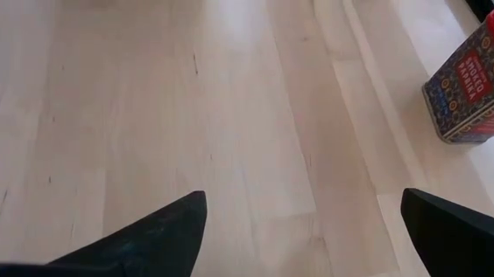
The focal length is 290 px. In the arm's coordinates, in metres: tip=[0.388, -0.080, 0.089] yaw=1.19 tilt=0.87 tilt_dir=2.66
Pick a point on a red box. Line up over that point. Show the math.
Red box: pixel (488, 77)
Going straight down, the gripper lands at: (275, 252)
Offset right in the picture: about 0.142 m
Offset up in the picture: about 0.111 m
Picture right, in the arm's axes = (cos(yaw), sin(yaw)) = (cos(1.19), sin(1.19)) = (0.372, 0.928)
Picture up, in the arm's axes = (-sin(yaw), cos(yaw)) = (-0.928, 0.372)
Move = offset right * picture right + offset up * picture up = 0.142 * (0.372, 0.928) + 0.111 * (-0.928, 0.372) = (-0.050, 0.173) m
New position = tip + move = (0.388, -0.080) + (-0.050, 0.173) = (0.338, 0.093) m
Length of the move = sqrt((-0.050)^2 + 0.173^2) = 0.180 m
Lined up before moving (within 0.02 m)? 0.180 >= 0.02, so no
